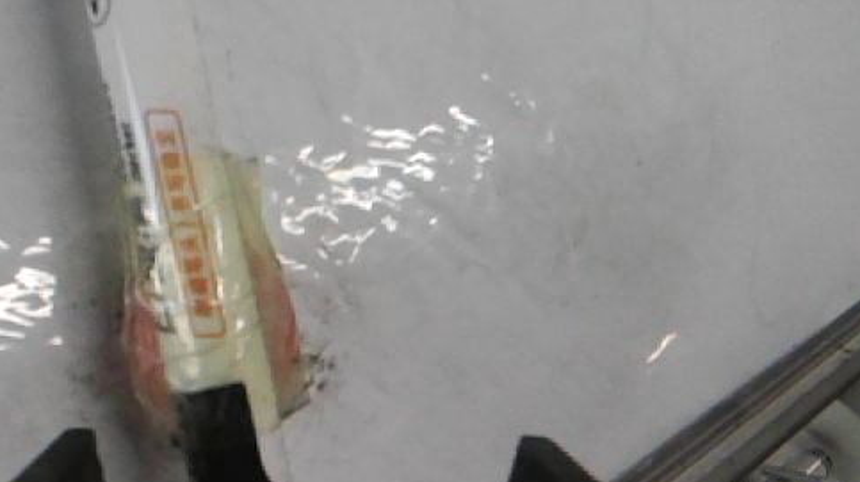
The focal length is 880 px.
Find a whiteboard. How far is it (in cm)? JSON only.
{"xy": [552, 98], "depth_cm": 21.0}
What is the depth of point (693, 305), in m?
0.236
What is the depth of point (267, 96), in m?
0.163
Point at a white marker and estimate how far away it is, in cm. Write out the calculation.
Pixel: (193, 219)
Edge pixels: (129, 276), (256, 256)
Size in pixels = √((256 − 129)² + (276 − 256)²) = 129 px
True size ≈ 1.9 cm
Depth = focal length × true size ÷ size in pixels = 880 × 1.9 ÷ 129 = 13.0 cm
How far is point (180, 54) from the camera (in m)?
0.126
